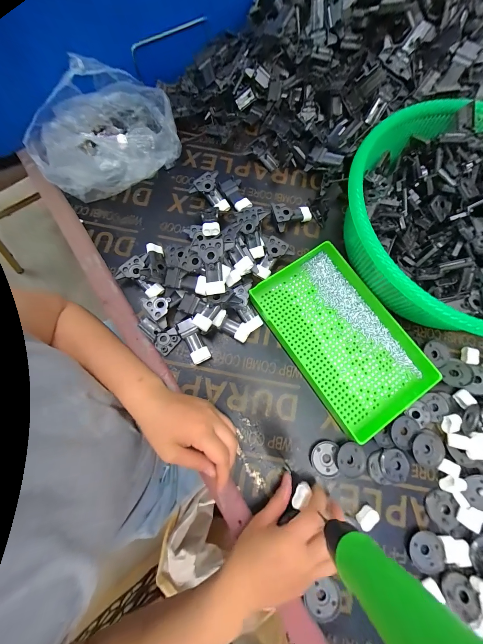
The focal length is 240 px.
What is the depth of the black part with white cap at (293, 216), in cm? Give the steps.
Opposite edges: (273, 216), (312, 216)
Physical size ≈ 6.4 cm
Size in pixels = 312 - 273 = 39 px
Depth = focal length · physical size / size in pixels = 240 · 6.4 / 39 = 39.4 cm
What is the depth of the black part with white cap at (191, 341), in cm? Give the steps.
Opposite edges: (183, 321), (204, 362)
Physical size ≈ 6.6 cm
Size in pixels = √((204 - 183)² + (362 - 321)²) = 46 px
Depth = focal length · physical size / size in pixels = 240 · 6.6 / 46 = 34.4 cm
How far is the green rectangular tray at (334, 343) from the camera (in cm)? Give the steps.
Opposite edges: (283, 268), (402, 413)
Physical size ≈ 26.9 cm
Size in pixels = √((402 - 283)² + (413 - 268)²) = 188 px
Depth = focal length · physical size / size in pixels = 240 · 26.9 / 188 = 34.3 cm
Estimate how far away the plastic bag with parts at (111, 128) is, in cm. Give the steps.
Opposite edges: (48, 96), (173, 164)
Physical size ≈ 22.3 cm
Size in pixels = √((173 - 48)² + (164 - 96)²) = 142 px
Depth = focal length · physical size / size in pixels = 240 · 22.3 / 142 = 37.7 cm
